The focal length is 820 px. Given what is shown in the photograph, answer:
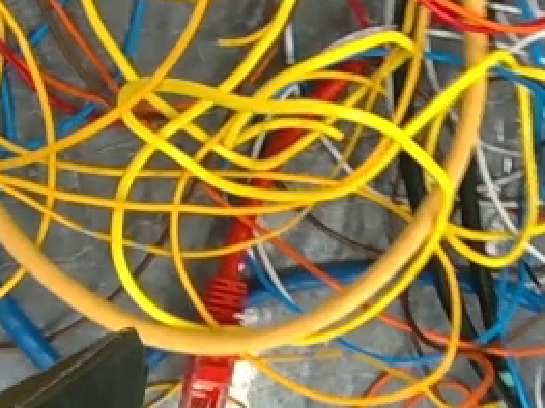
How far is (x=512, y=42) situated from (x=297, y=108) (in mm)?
77

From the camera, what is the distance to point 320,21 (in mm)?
235

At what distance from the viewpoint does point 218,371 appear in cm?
22.5

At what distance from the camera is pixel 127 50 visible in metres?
0.221

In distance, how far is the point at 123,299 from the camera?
232 millimetres

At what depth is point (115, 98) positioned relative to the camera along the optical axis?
22.4 centimetres

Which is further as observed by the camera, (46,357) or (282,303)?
(282,303)

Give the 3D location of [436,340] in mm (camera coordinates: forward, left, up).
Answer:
(246, -51, -42)

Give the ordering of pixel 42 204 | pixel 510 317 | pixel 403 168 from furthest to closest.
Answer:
pixel 510 317, pixel 403 168, pixel 42 204

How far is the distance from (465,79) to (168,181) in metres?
0.086

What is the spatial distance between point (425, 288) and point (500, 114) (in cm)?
6.1

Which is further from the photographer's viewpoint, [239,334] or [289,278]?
[289,278]

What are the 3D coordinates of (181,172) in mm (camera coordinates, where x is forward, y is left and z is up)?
(224, 24, 8)

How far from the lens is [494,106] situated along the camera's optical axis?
255 millimetres

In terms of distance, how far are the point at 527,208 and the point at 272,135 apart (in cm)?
8.3

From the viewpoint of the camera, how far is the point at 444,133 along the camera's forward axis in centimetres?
23.0

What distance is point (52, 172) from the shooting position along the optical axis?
0.213 meters

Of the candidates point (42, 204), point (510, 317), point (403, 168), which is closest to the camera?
point (42, 204)

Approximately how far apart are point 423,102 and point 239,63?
0.190ft

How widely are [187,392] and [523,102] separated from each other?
0.131 meters

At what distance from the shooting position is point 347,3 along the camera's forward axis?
0.236 m

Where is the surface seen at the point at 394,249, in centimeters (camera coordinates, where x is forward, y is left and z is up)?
(21.1, -3.2, -1.2)

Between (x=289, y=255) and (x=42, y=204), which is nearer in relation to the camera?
(x=42, y=204)
